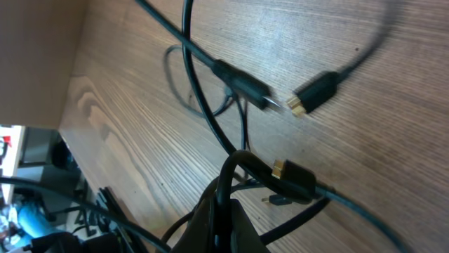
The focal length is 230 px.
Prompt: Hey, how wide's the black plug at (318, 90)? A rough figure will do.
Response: about 0.03 meters

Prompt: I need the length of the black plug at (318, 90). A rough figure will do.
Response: about 0.06 meters

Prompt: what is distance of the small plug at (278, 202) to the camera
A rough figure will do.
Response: about 0.27 meters

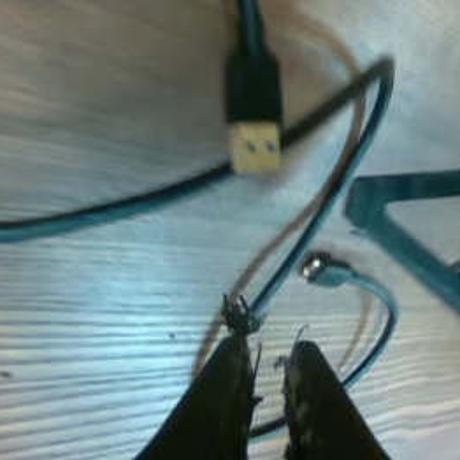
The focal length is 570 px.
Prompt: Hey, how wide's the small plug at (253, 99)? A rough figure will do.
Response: about 0.02 meters

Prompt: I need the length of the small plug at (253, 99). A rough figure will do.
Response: about 0.04 meters

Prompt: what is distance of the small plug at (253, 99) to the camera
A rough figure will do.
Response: about 0.20 meters

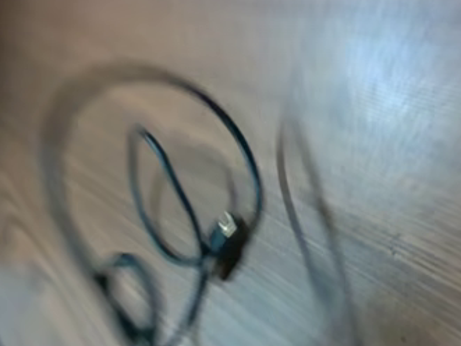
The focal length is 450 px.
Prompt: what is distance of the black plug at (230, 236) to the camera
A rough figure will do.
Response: about 0.31 meters

